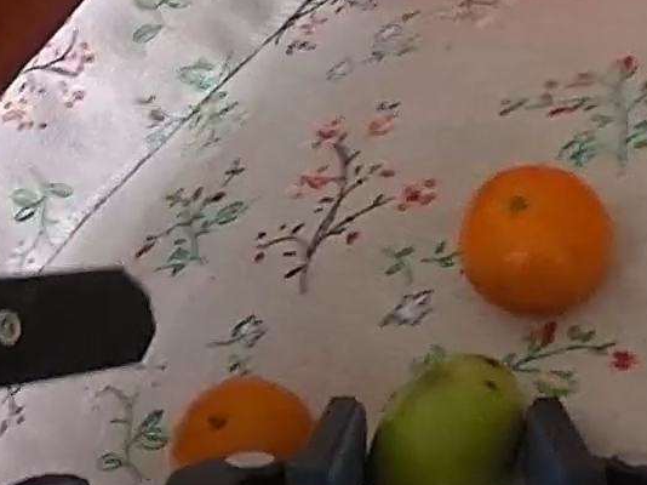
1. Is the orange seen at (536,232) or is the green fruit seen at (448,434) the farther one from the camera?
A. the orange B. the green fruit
A
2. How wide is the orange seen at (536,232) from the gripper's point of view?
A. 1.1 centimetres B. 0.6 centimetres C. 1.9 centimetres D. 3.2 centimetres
D
